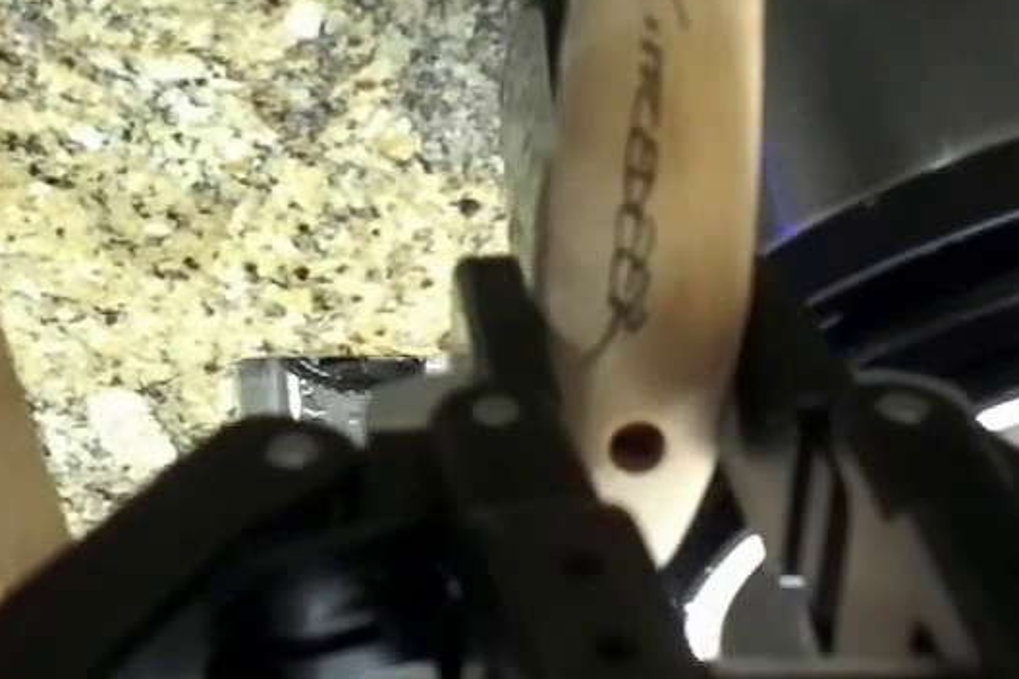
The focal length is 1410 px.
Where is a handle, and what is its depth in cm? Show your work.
Position in the image: (651, 184)
Edge pixels: (564, 29), (761, 50)
Apparent size = sqrt((761 - 564)^2 + (50 - 29)^2) = 198 px
Real size: about 2.1 cm
Distance from the camera = focal length * real size / apparent size = 1410 * 2.1 / 198 = 15.0 cm
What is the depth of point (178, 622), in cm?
9.9
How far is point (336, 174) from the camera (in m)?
0.51
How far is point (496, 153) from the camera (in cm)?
50.3
